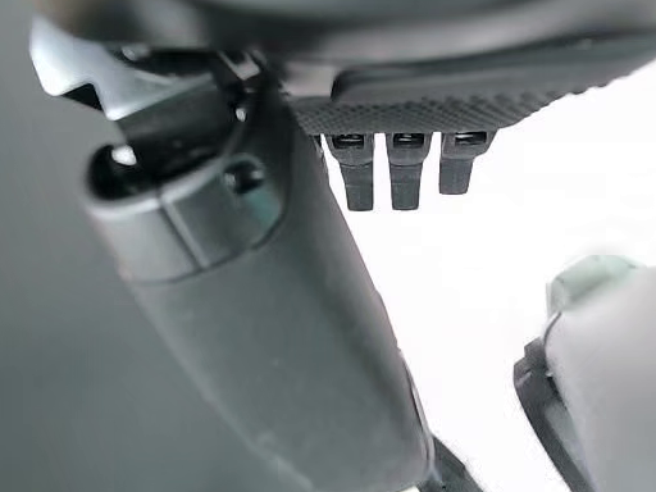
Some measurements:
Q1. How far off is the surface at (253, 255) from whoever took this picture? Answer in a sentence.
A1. Relative to the camera, the surface at (253, 255) sits at a depth of 2.2 in.

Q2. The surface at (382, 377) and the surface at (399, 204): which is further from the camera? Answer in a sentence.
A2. Ranking the surface at (382, 377) and the surface at (399, 204) by depth, the farther comes out as the surface at (399, 204).

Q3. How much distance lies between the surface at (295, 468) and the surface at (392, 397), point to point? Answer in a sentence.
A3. The Euclidean distance from the surface at (295, 468) to the surface at (392, 397) measures 1.0 in.

